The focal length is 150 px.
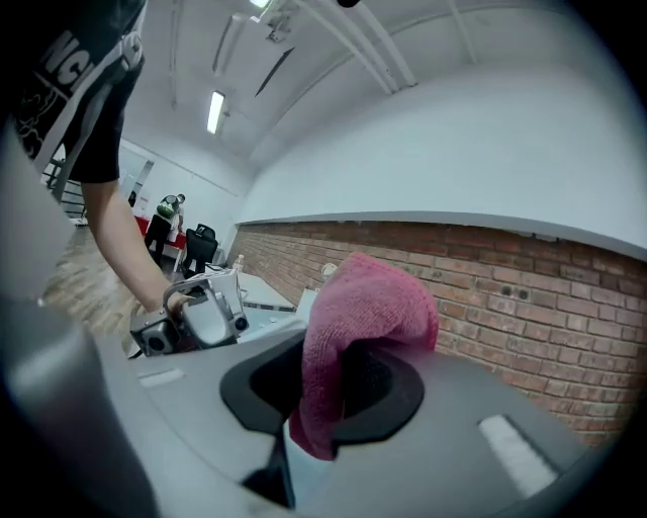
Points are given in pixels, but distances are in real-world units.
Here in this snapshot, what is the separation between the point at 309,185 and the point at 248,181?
3318 millimetres

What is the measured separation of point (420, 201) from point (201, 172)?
15.350 feet

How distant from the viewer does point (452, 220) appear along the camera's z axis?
0.504 m

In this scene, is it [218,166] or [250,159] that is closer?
[218,166]

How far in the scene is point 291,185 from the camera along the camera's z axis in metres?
1.584

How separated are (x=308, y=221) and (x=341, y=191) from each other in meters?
0.477

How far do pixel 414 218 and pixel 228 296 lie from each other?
28.51 inches

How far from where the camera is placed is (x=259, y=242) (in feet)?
6.851

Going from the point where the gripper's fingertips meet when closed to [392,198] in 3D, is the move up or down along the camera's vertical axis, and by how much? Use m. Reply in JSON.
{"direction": "up", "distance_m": 0.322}

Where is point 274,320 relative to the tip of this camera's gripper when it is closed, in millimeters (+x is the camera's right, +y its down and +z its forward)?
(-249, 265, 583)

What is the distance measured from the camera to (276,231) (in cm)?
178.6

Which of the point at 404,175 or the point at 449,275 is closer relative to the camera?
the point at 449,275

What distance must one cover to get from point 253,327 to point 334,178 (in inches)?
41.93

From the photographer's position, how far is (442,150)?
1.795ft

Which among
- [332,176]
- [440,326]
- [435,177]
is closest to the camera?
[440,326]

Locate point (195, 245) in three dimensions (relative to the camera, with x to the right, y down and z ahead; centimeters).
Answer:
(-171.1, -12.8, 162.4)

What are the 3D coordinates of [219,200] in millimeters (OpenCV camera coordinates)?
(-2736, -1391, 3308)

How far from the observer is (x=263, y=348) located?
0.070 meters

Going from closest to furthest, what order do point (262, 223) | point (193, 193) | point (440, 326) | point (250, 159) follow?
point (440, 326) < point (262, 223) < point (193, 193) < point (250, 159)

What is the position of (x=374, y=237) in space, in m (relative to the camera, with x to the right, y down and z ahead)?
(0.267, -0.101, 0.827)

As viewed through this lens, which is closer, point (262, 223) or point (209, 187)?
point (262, 223)

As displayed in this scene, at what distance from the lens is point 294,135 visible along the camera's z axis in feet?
7.851

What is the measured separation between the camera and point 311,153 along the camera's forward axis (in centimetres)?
155.5

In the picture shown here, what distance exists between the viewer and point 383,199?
0.704m

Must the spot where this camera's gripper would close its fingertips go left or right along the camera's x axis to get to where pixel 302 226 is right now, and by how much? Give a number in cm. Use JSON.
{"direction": "left", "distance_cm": 21.6}

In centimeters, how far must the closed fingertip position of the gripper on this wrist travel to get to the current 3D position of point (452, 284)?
64.2

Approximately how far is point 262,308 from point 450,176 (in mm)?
1232
